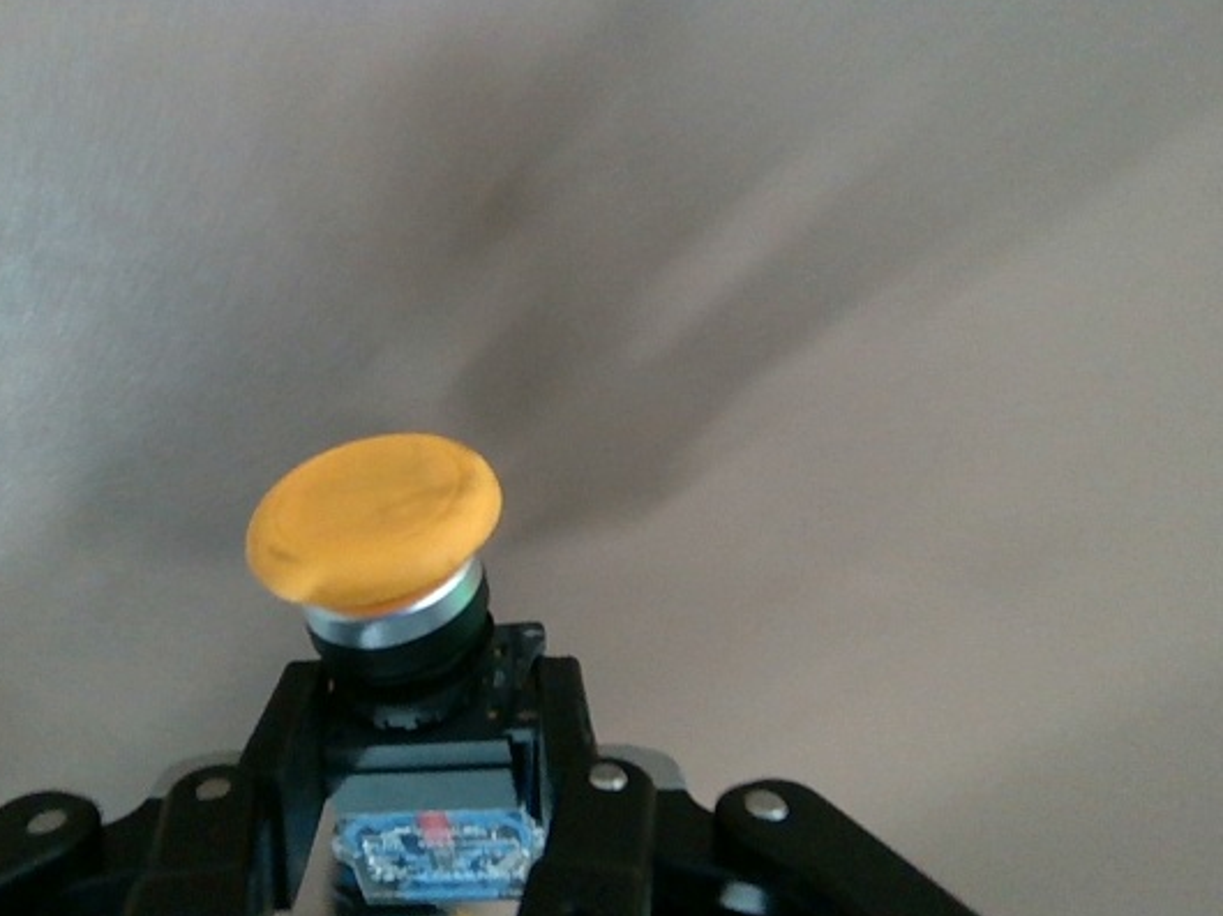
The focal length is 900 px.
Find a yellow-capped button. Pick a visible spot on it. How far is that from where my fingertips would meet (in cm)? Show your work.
Where the fingertips would meet: pixel (430, 704), depth ≈ 16.4 cm
Yellow-capped button: pixel (374, 520), depth ≈ 13.1 cm
Forward = object depth - fingertip depth = 13.1 - 16.4 = -3.3 cm
Right of the fingertips ≈ -0.6 cm
Down from the fingertips ≈ -3.9 cm
Straight-line distance = √(forward² + right² + down²) = √((-3.3)² + (-0.6)² + (-3.9)²) = 5.1 cm
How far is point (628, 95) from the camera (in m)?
0.166
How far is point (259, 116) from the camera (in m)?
0.165
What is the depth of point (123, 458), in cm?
20.2
